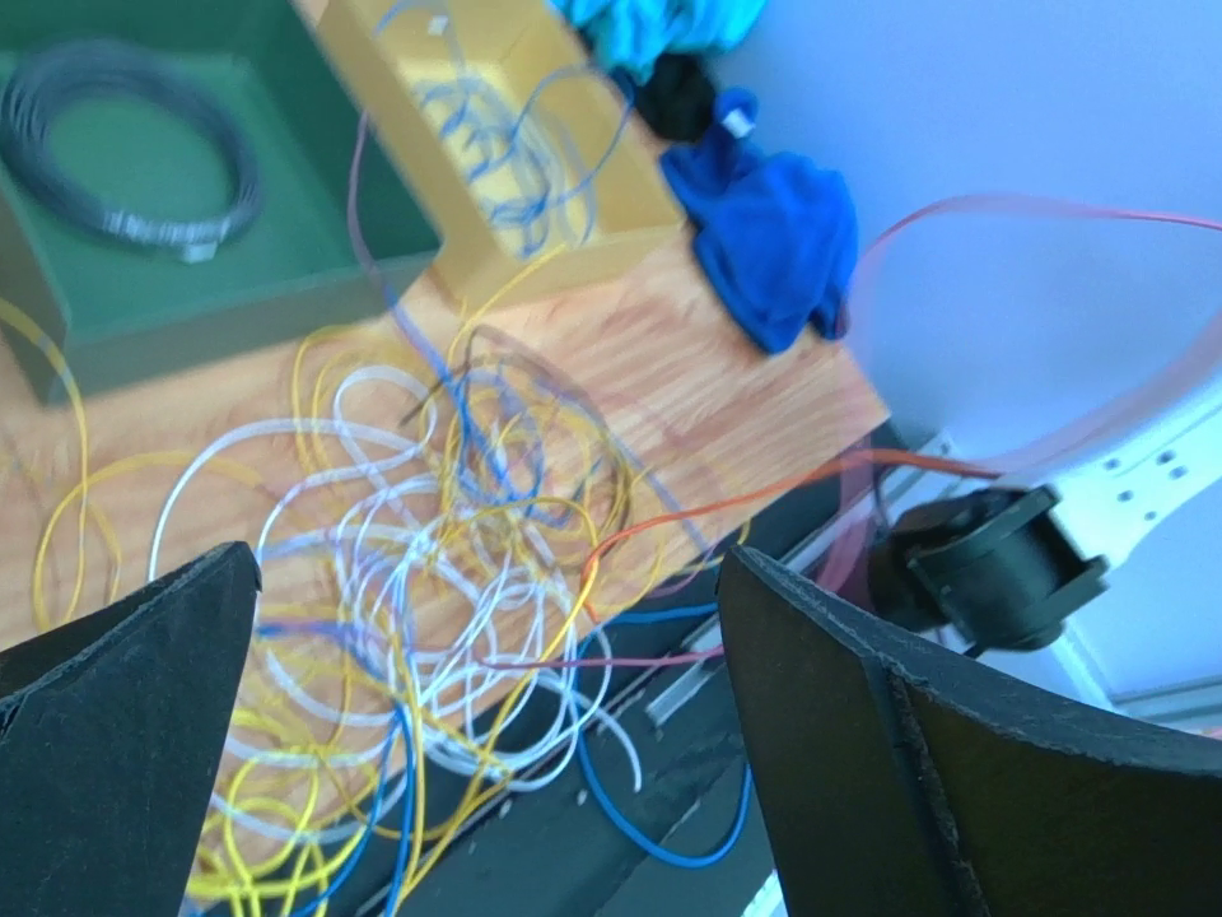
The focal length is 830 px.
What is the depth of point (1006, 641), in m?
0.453
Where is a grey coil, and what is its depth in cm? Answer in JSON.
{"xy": [91, 68], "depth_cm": 40.4}
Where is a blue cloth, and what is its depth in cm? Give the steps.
Location: (764, 201)
Opposite edges: (721, 93), (811, 323)
Size in the image = sqrt((811 - 721)**2 + (323 - 93)**2) = 247 px
Physical size ~ 21.4 cm
Distance = focal length * physical size / size in the image = 830 * 21.4 / 247 = 71.9 cm
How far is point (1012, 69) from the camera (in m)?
0.652
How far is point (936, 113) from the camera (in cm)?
69.5
